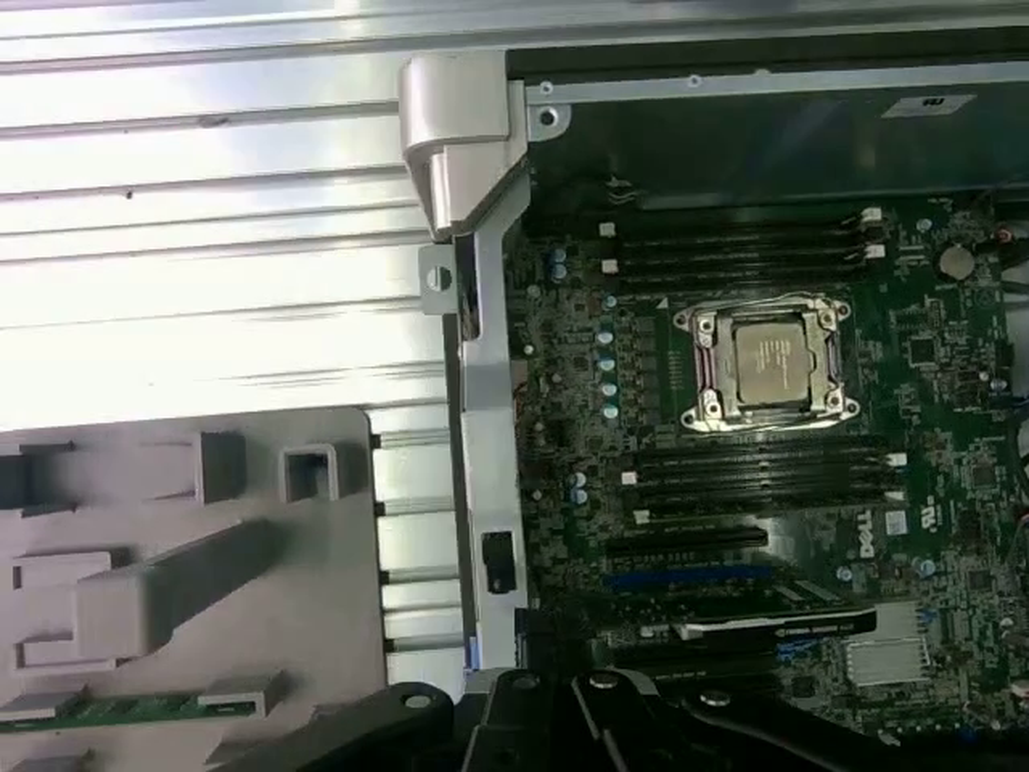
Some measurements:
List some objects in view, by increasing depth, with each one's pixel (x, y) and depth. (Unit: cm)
silver CPU processor: [770, 364], 35.4 cm
open computer chassis: [729, 346], 35.5 cm
green computer motherboard: [770, 451], 35.7 cm

